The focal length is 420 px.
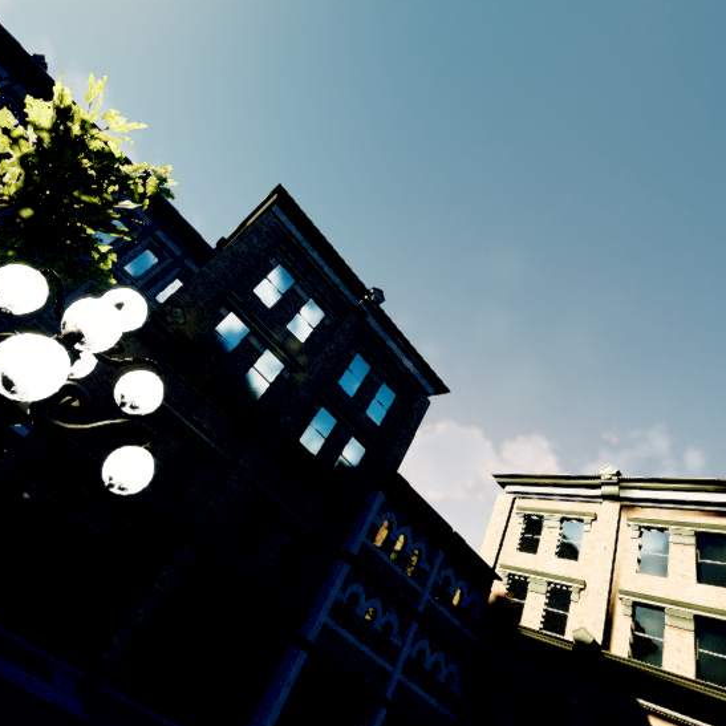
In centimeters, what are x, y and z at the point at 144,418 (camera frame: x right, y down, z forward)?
(-651, 162, 1230)

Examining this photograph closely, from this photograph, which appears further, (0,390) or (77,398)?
(77,398)

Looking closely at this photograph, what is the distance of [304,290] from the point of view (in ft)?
54.4

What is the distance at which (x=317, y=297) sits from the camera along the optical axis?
16.8m

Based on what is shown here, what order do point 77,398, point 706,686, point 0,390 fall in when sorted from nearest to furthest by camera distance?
point 0,390
point 77,398
point 706,686

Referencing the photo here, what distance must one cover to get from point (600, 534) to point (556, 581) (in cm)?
272

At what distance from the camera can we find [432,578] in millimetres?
17220

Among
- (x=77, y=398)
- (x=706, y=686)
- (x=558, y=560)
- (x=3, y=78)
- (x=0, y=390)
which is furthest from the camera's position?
(x=558, y=560)

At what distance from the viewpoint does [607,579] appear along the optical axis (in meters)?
17.1

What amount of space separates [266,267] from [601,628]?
1802 centimetres

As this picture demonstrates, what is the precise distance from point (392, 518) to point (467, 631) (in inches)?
243

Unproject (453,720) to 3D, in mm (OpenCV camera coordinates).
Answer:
(3365, 13520, 16680)

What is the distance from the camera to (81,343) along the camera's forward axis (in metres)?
1.81

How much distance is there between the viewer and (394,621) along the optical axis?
15830 millimetres

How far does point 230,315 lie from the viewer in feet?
47.8

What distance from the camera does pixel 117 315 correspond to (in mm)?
1896

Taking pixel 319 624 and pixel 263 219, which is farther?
pixel 263 219

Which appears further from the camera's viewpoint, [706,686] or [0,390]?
[706,686]

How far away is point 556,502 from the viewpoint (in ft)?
68.9

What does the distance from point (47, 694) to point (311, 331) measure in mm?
12208

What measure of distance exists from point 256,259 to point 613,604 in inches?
730

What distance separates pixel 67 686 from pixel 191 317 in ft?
31.6

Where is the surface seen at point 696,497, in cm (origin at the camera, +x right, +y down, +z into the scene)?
(1275, 511, 1712)
